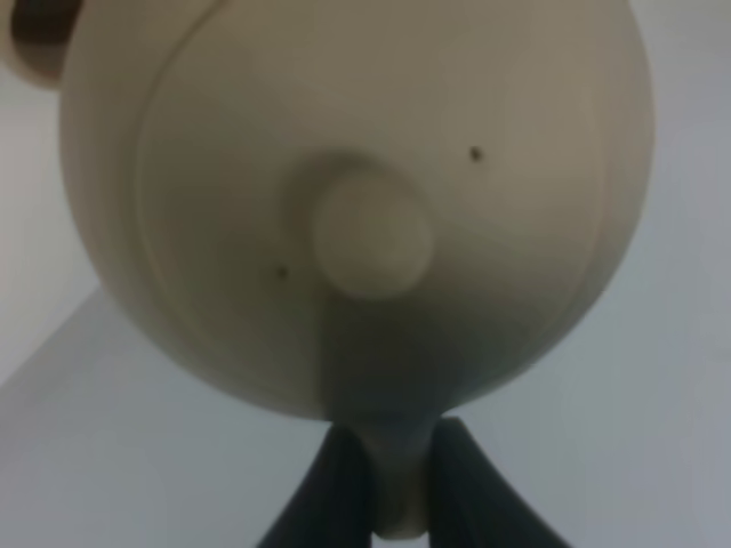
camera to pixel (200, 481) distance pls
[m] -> 0.427 meters
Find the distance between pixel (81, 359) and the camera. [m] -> 0.434 meters
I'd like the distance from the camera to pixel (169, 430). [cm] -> 42.7 centimeters
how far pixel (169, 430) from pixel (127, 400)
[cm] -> 3.3 centimeters
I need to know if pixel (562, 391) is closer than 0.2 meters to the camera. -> no
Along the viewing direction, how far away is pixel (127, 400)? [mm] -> 433 millimeters
